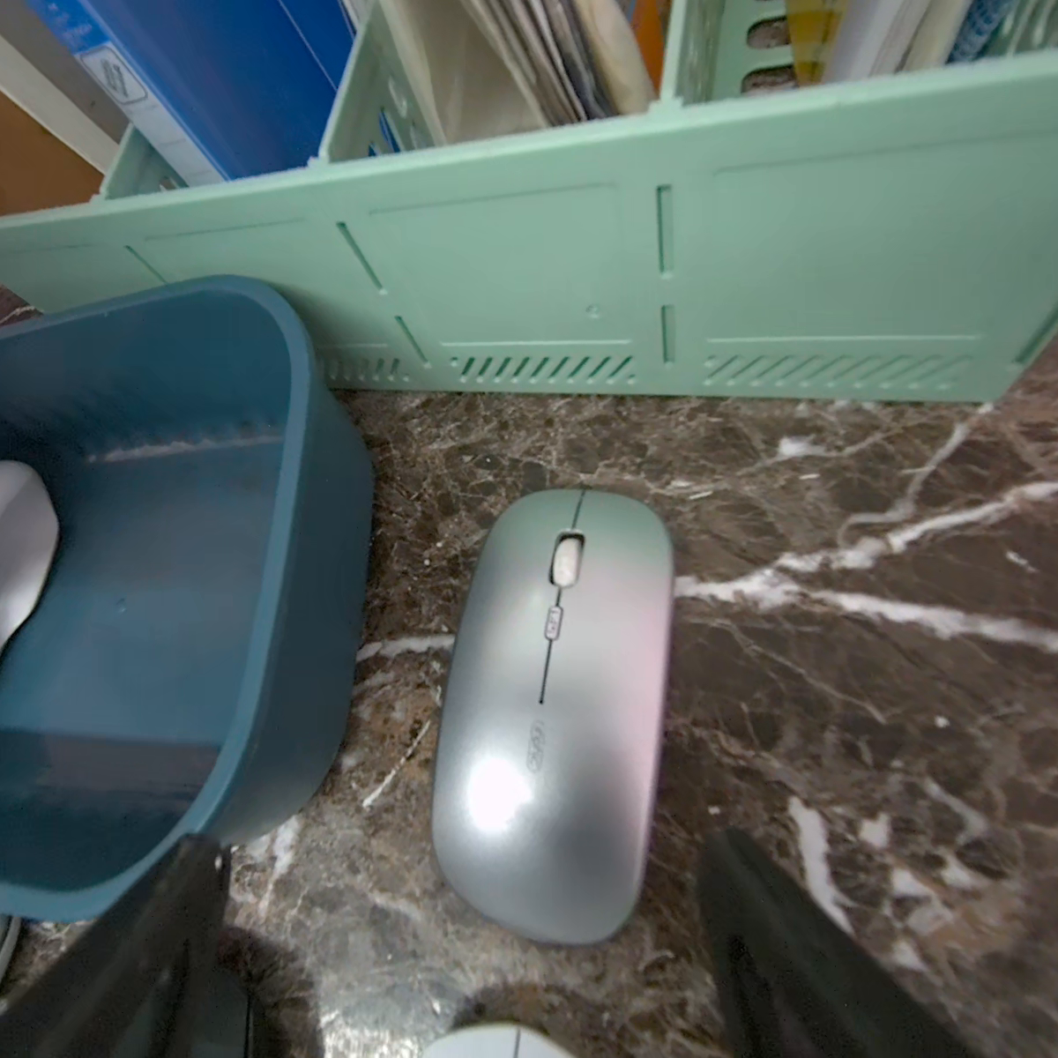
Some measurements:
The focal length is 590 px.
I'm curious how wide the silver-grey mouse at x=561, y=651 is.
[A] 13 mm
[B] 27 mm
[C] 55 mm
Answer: C
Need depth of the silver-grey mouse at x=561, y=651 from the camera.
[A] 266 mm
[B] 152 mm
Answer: B
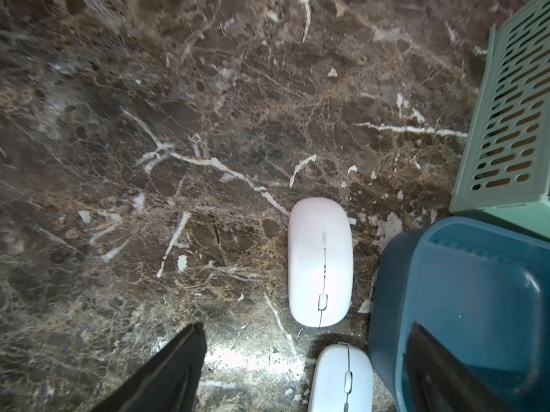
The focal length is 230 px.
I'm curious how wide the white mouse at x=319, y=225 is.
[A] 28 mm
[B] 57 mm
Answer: B
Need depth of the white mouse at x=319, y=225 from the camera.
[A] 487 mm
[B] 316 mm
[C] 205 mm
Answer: C
